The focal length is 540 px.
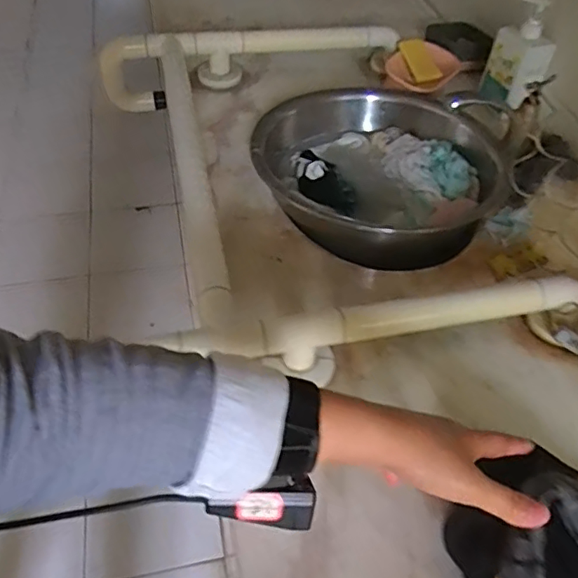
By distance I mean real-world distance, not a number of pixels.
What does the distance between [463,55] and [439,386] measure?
0.713m

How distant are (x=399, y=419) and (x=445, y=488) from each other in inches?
2.04

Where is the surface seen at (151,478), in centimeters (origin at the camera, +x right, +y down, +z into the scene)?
(-7.6, 10.5, 30.0)

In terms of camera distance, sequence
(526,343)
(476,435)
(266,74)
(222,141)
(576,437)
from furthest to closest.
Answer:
(266,74), (222,141), (526,343), (576,437), (476,435)

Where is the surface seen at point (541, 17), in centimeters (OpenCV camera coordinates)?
(37.9, -40.8, 81.4)

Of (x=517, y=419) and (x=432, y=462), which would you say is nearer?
(x=432, y=462)

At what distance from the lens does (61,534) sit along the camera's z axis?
1.157m

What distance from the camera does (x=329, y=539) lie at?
1.577ft

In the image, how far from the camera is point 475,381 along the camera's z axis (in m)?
0.591

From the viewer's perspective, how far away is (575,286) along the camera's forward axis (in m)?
0.575

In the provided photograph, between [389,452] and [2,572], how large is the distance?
1127 mm

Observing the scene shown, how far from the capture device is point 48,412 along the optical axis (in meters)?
0.257

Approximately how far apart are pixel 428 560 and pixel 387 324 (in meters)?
0.214

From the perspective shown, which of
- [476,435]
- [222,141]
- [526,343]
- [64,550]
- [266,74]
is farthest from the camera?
[64,550]

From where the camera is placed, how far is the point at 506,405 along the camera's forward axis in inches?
22.78

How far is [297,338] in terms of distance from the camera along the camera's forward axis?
53.0 centimetres

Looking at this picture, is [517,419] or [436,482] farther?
[517,419]

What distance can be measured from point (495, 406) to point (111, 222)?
170.3 cm

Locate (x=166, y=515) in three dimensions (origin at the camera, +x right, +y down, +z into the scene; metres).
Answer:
(-0.272, 0.504, 1.203)

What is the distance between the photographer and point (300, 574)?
1.505ft

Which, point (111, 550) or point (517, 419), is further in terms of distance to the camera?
point (111, 550)

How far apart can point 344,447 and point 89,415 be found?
0.147 meters

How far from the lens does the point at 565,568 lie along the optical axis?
0.384 m
